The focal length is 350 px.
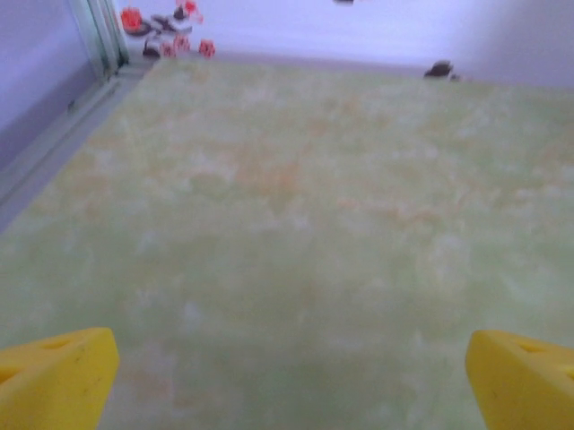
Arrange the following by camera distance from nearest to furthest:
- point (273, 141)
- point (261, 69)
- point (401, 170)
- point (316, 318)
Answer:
point (316, 318) → point (401, 170) → point (273, 141) → point (261, 69)

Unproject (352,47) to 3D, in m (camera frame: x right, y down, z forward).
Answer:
(0.076, -0.197, 0.412)

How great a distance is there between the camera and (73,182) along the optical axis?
24.9 cm

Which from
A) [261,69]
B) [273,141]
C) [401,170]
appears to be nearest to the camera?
[401,170]

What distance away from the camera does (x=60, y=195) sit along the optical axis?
0.239 metres

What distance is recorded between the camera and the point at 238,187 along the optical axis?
251 millimetres

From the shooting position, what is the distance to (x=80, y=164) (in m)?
0.263

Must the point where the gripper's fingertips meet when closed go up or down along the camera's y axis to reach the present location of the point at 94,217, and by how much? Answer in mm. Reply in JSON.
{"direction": "up", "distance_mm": 28}

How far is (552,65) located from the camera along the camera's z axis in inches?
15.89

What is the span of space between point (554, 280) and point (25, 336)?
0.937ft

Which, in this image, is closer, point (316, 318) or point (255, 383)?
point (255, 383)

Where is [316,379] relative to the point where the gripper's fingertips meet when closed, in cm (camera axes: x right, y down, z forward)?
(1.2, 4.6, 6.5)

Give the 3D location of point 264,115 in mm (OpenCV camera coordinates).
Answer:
(-21, -91, 321)

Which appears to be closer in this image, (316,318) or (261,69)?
(316,318)

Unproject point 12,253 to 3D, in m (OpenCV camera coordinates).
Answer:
(-0.161, 0.022, 0.204)

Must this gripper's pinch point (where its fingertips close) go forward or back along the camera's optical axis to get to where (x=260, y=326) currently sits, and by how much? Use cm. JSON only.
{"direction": "forward", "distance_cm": 8.2}

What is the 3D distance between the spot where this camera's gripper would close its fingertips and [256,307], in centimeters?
9.3

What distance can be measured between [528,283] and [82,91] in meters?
0.473

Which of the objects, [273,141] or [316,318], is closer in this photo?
[316,318]

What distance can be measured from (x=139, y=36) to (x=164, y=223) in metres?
0.325

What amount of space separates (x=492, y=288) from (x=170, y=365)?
17.6cm

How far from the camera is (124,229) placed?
0.220 meters

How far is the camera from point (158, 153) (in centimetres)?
27.6

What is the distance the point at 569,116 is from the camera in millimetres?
339

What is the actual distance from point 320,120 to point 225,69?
142 millimetres

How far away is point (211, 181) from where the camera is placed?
254 millimetres

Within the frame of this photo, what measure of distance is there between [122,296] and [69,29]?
352 mm
